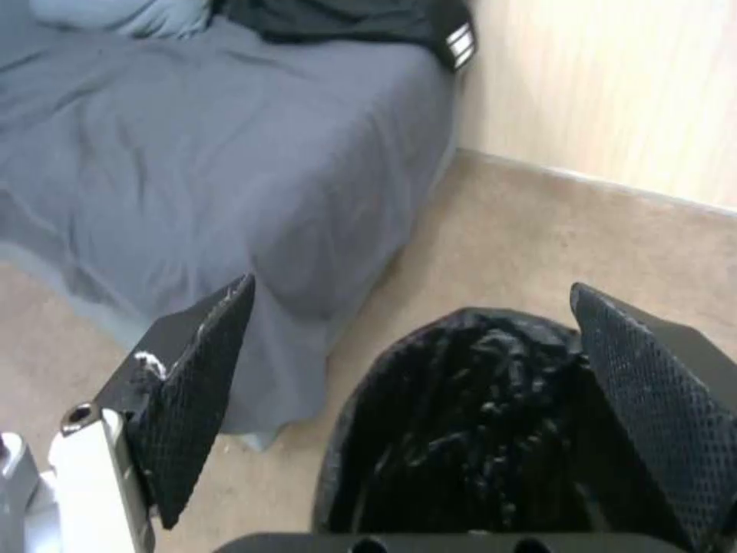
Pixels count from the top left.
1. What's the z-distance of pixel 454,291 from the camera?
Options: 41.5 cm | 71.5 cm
71.5 cm
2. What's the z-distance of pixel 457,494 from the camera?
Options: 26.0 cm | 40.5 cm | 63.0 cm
40.5 cm
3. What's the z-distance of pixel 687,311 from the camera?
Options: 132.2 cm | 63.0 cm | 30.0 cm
63.0 cm
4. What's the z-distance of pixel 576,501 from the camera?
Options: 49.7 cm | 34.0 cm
34.0 cm
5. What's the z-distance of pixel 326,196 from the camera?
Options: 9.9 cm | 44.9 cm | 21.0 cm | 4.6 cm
44.9 cm
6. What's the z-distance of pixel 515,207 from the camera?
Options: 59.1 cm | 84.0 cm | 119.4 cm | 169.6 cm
84.0 cm
